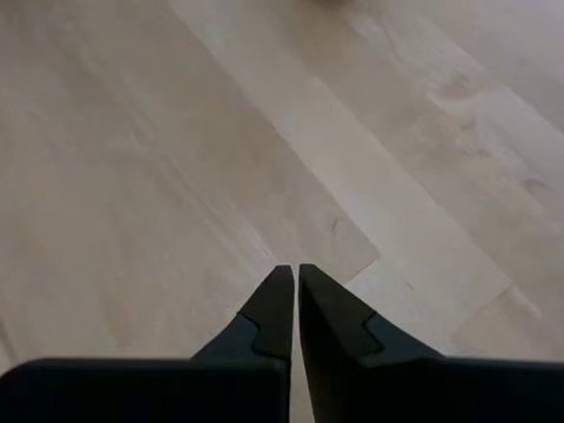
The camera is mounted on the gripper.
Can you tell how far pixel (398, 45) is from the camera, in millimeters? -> Looks like 269 millimeters.
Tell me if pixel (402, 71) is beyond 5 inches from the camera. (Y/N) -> Y
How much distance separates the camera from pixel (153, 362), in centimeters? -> I'd say 3.5 centimeters.
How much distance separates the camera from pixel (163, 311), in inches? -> It's 7.8 inches away.
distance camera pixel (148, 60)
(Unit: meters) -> I'd say 0.260 meters.
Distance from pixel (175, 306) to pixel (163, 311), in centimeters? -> About 0.7 centimeters apart.
